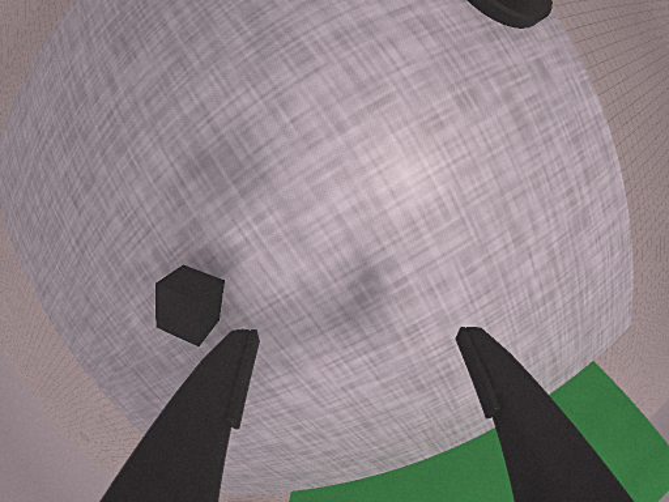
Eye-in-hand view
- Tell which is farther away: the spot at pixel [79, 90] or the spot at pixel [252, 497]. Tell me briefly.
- Probably the spot at pixel [252, 497].
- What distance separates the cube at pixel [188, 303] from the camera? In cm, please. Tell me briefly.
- 16.7 cm.
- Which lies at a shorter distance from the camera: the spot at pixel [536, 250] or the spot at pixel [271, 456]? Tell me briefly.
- Closer: the spot at pixel [536, 250]
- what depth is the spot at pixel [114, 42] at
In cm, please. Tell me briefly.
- Looks like 14.3 cm.
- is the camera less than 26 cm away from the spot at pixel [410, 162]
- yes
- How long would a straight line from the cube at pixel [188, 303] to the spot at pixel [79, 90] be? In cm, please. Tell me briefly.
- ~25.2 cm
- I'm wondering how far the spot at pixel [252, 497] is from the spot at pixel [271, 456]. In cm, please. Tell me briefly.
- They're about 220.9 cm apart.
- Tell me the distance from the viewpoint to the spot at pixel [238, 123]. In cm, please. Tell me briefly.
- 16.9 cm, roughly.
